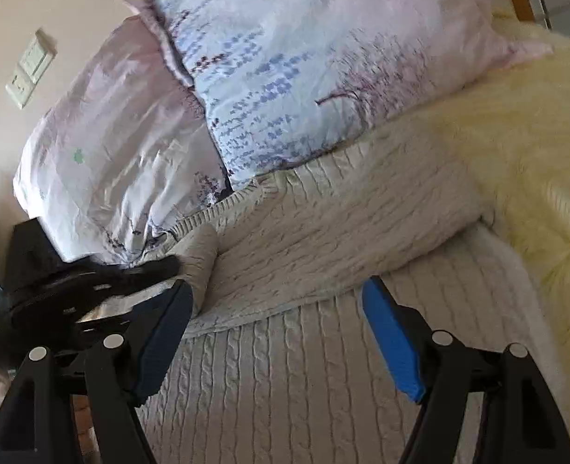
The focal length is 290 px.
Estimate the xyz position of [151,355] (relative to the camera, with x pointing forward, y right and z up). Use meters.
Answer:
(0.073, -0.039, -0.037)

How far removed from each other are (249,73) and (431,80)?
20.6 cm

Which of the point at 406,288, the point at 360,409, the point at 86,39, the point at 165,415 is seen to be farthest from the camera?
the point at 86,39

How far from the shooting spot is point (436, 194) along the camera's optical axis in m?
0.19

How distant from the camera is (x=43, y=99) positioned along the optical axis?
1.321ft

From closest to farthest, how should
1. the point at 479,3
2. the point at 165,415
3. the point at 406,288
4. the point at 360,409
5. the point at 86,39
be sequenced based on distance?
the point at 360,409
the point at 406,288
the point at 165,415
the point at 479,3
the point at 86,39

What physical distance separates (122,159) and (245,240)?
24.0 centimetres

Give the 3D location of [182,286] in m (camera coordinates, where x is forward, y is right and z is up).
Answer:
(0.106, -0.040, -0.022)

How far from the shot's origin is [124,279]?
0.18 m

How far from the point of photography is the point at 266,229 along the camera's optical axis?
299 mm

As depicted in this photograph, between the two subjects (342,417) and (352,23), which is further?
(352,23)

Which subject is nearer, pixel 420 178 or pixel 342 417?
pixel 342 417

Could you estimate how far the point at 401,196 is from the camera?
21.4 cm

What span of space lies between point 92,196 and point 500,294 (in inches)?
20.07

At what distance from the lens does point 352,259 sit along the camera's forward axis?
209 mm

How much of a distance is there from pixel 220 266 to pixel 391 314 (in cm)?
24.2

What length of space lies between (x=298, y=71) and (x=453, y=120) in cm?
17.3

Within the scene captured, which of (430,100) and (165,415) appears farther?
(430,100)

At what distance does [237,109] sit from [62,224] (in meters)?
0.38

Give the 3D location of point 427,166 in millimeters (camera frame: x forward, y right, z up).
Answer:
(213, 119, 52)

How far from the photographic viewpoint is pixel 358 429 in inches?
4.97

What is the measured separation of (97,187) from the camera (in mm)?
380

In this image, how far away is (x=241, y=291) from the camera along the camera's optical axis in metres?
0.26
